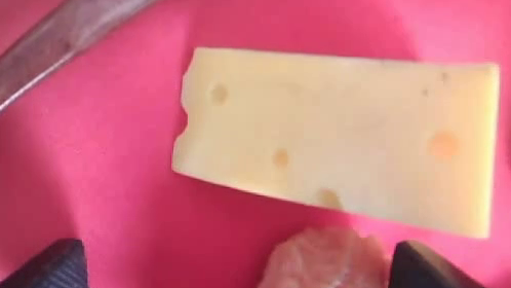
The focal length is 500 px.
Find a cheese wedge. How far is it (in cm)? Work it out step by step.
Location: (389, 140)
Endpoints: (186, 130), (494, 151)
Span in the image = √((494 − 186)² + (151 − 130)²) = 309 px
Physical span ≈ 6.8 cm
Distance from the camera = focal length × physical span / span in the image = 500 × 6.8 / 309 = 11.0 cm
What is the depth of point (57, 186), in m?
0.125
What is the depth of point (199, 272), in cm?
13.1
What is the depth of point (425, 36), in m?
0.139
